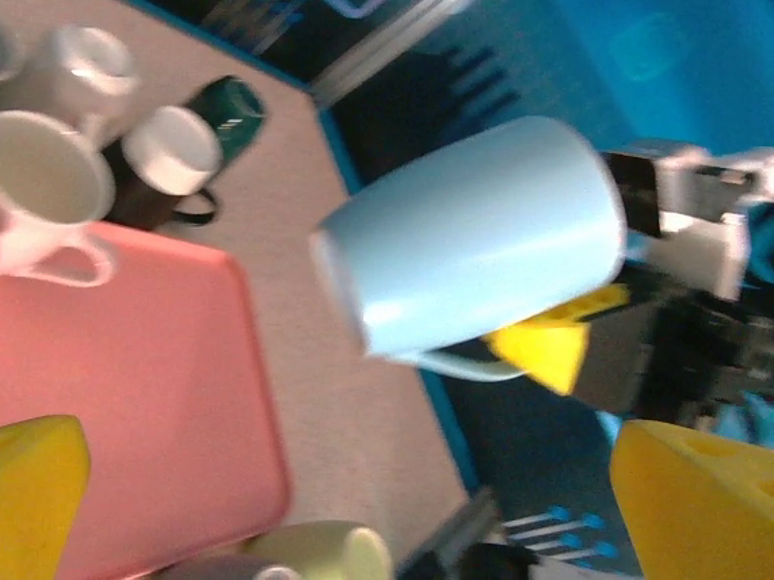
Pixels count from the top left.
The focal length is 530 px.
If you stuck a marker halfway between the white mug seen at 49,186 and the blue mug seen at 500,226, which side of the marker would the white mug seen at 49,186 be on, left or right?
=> left
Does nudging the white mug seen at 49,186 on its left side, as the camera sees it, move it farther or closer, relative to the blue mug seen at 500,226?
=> closer
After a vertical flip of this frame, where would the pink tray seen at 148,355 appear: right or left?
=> left
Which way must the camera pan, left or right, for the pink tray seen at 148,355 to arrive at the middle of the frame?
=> left
